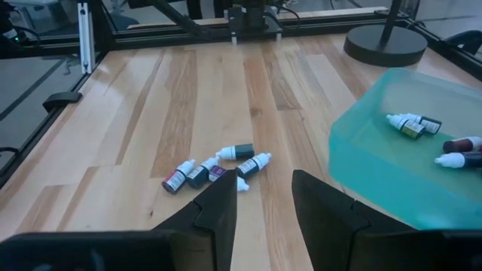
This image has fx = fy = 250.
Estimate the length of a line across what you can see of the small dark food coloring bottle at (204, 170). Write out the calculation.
Real span ~ 5.0 cm
Edges: (190, 185), (219, 157)
Span in the image = sqrt((219 - 190)**2 + (185 - 157)**2) = 40 px
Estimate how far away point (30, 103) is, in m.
0.44
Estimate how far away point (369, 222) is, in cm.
6.1
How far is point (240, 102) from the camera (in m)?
0.41
